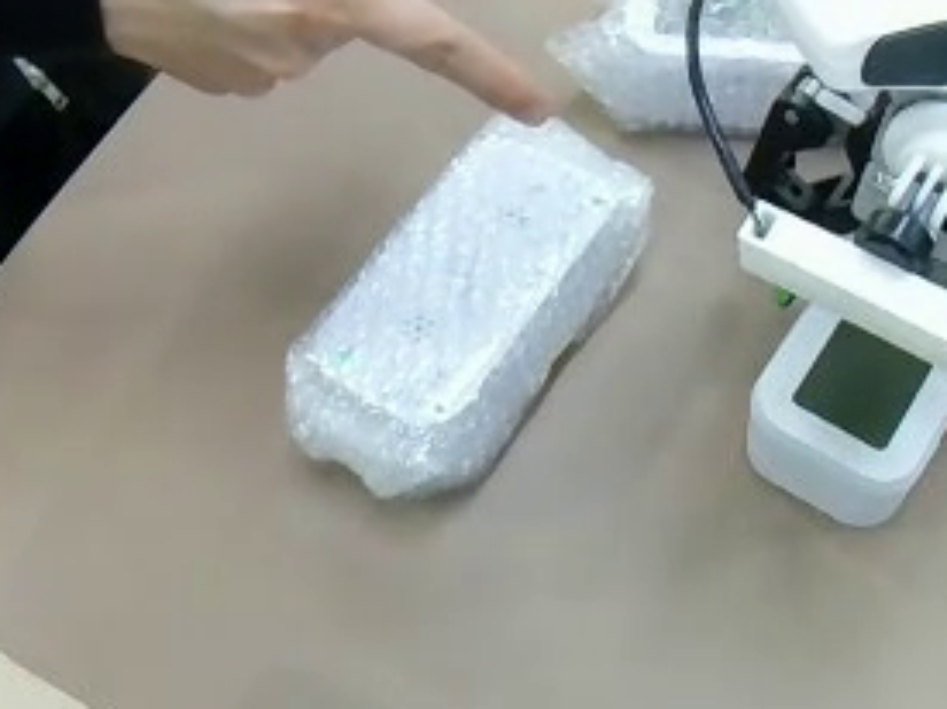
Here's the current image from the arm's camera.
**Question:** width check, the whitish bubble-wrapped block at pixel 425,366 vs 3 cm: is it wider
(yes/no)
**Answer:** yes

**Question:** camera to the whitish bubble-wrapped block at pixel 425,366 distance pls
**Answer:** 47.2 cm

